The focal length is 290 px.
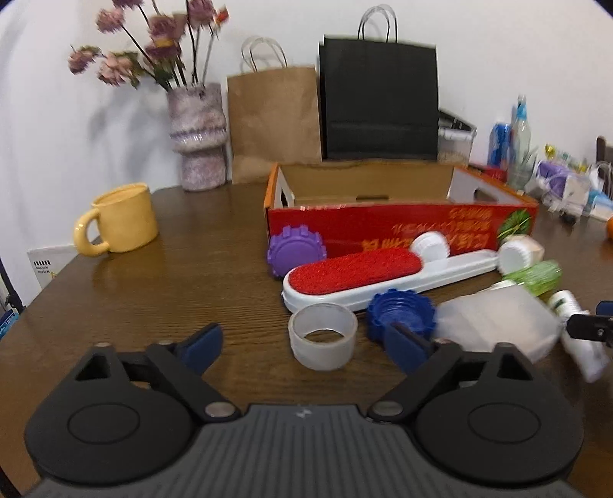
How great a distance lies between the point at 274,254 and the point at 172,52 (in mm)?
469

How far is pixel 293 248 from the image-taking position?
0.25 m

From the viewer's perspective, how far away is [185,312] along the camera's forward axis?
9.50 inches

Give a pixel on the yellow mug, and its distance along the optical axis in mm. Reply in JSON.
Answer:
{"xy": [123, 218], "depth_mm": 334}

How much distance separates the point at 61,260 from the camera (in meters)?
0.79

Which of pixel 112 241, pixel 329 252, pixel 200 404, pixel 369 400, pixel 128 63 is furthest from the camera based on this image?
pixel 128 63

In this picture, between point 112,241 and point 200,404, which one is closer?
point 200,404

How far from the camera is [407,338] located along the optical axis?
0.391 ft

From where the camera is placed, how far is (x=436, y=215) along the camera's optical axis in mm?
263

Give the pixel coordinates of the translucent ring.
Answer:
(324, 341)

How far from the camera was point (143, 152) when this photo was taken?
65.2cm

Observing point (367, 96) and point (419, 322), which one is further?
point (367, 96)

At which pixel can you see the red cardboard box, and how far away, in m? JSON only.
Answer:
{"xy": [383, 226], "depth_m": 0.265}

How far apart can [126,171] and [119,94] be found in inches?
9.03

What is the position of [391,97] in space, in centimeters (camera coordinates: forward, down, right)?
(51.7, -33.3, 18.2)

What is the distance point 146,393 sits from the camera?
0.06m

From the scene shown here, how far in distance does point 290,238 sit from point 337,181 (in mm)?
254

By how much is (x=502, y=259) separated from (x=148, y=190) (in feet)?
1.53

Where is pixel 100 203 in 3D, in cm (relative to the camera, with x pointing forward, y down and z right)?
(31.7, -7.1, -28.3)

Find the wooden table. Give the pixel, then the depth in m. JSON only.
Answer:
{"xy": [153, 291], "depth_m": 0.270}

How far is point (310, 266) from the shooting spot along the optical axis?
241mm
